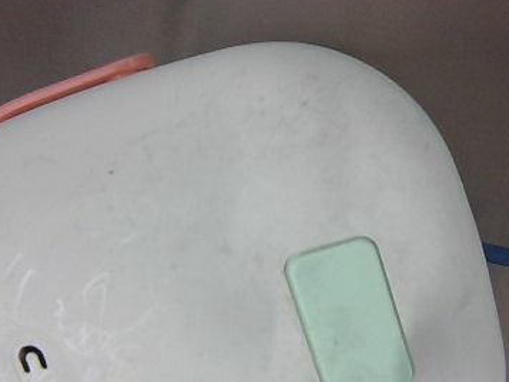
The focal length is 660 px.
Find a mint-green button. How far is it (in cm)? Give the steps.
Position in the image: (337, 281)
Endpoints: (306, 335), (395, 307)
Apparent span = sqrt((395 - 306)^2 + (335 - 307)^2) = 93 px
True span: about 2.6 cm
Depth = focal length * true span / apparent span = 660 * 2.6 / 93 = 18.5 cm
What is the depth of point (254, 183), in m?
0.177
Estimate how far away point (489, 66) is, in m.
0.340
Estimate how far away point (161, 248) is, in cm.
18.3
